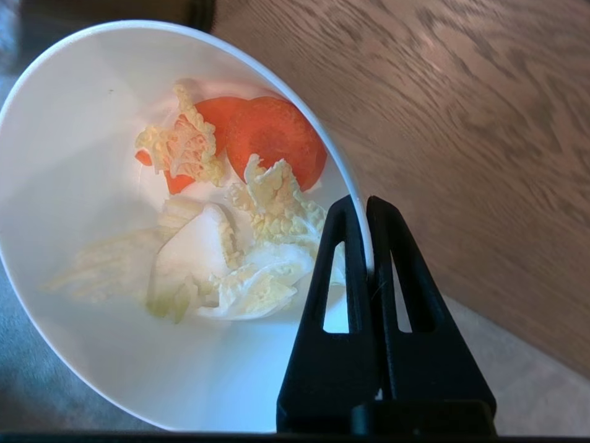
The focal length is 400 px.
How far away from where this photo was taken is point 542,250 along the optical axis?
1.900 ft

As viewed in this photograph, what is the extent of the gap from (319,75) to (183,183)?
42.7 cm

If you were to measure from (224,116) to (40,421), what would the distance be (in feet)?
3.160

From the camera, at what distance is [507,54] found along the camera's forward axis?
0.492 metres

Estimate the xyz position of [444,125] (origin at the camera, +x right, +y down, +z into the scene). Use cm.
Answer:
(20.9, -13.3, 53.5)

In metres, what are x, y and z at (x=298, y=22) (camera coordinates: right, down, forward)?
(0.005, -0.260, 0.521)

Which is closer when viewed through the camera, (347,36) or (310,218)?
(310,218)

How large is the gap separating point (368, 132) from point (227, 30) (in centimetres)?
23.1

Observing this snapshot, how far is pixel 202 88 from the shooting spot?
0.140 metres

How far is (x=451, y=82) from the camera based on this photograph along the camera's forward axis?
0.515 metres

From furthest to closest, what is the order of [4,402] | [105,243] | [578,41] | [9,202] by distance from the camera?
[4,402], [578,41], [105,243], [9,202]

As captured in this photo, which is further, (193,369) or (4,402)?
(4,402)

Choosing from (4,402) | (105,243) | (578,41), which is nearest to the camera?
(105,243)

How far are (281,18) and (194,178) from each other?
441 millimetres

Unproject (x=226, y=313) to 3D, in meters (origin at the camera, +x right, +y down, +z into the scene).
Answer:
(-0.027, 0.037, 0.162)

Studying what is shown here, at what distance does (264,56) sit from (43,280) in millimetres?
467

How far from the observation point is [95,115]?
138mm

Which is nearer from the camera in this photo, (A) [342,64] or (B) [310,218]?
(B) [310,218]

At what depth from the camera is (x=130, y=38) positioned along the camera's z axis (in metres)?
0.112

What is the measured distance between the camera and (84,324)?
14.7cm

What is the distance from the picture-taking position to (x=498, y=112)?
518 mm

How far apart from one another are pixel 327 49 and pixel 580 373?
0.683m

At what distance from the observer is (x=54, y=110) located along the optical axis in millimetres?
127
